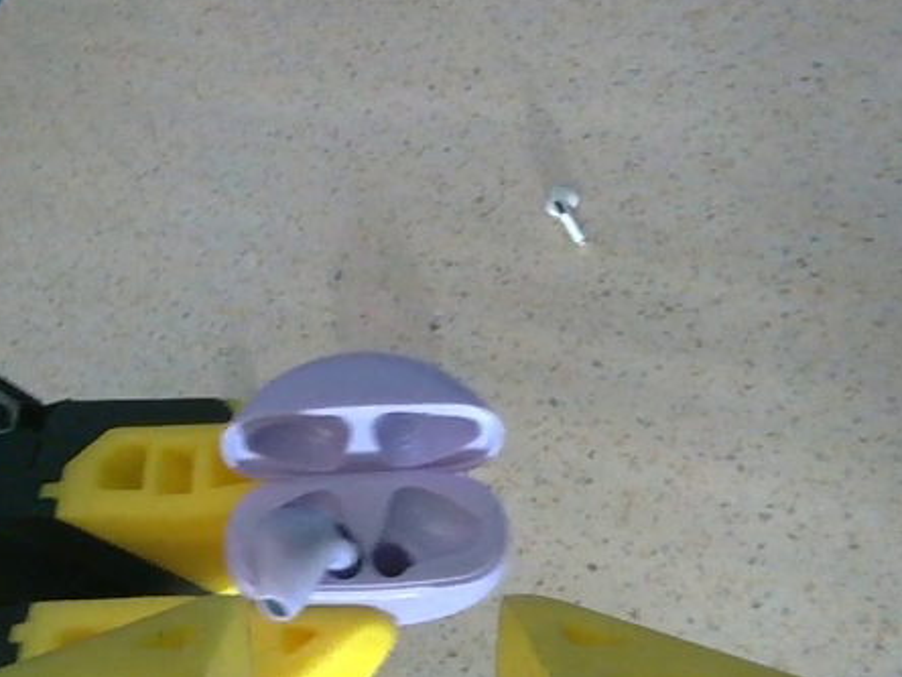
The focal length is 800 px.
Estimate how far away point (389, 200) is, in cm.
43.9
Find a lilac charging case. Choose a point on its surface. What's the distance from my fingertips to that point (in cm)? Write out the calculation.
Where the fingertips would meet: at (372, 635), depth ≈ 9.3 cm
Lilac charging case: at (364, 434), depth ≈ 13.5 cm
Ahead = object depth - fingertip depth = 13.5 - 9.3 = 4.2 cm
Right of the fingertips ≈ -0.1 cm
Down from the fingertips ≈ -1.9 cm
Straight-line distance = √(ahead² + right² + down²) = √(4.2² + (-0.1)² + (-1.9)²) = 4.6 cm
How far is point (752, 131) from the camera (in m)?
0.379
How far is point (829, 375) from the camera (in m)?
0.328
